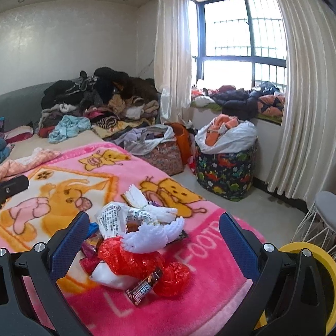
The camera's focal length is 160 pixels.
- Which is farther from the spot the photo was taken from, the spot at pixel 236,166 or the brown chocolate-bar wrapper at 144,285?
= spot at pixel 236,166
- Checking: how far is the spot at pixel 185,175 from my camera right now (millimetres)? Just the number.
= 1583
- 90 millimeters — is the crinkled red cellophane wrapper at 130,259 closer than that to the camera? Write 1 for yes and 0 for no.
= 0
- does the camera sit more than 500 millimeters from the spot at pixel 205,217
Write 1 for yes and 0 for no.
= 0
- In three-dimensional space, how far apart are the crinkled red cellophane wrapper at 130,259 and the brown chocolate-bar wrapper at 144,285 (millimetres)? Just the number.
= 44
